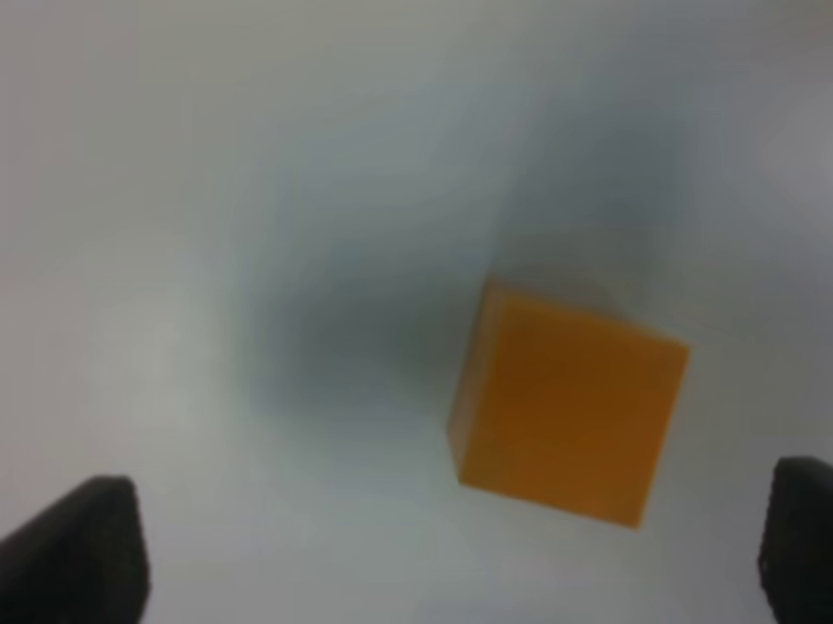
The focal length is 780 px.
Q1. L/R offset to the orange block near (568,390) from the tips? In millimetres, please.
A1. Roughly 25 millimetres right.

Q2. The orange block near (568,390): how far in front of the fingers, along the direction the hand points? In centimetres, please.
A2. Approx. 3.6 centimetres.

